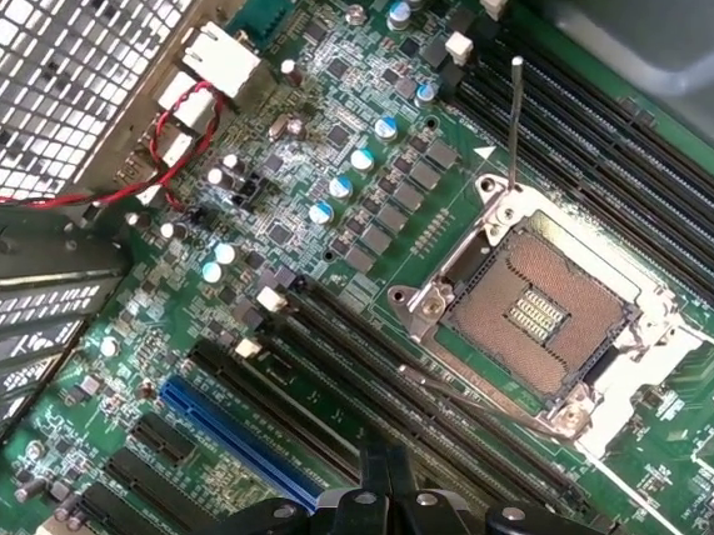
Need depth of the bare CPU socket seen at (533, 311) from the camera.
It's roughly 19.8 centimetres from the lens.

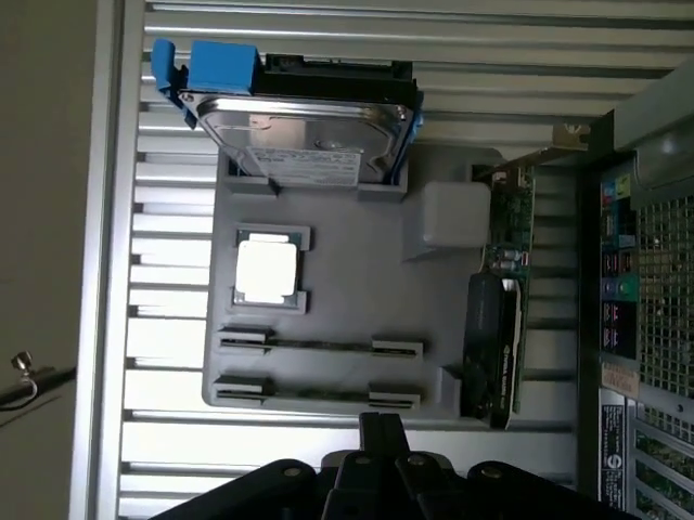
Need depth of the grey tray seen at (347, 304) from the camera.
It's roughly 31.9 centimetres from the lens.

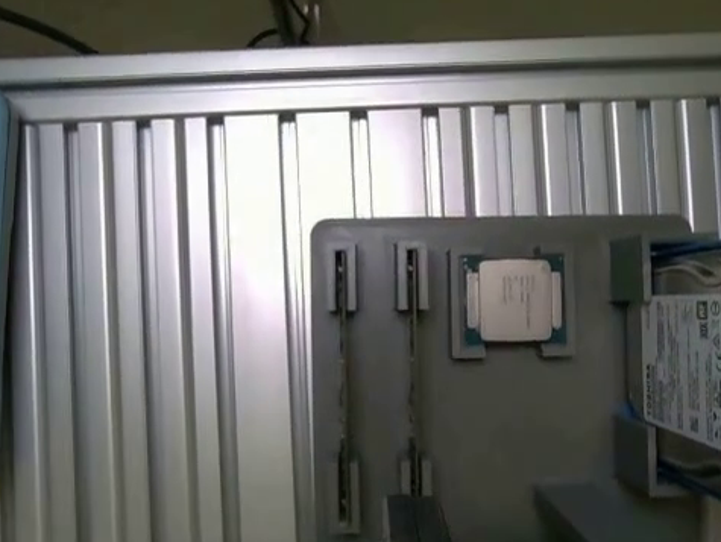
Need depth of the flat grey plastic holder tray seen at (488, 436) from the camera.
It's roughly 31.5 centimetres from the lens.

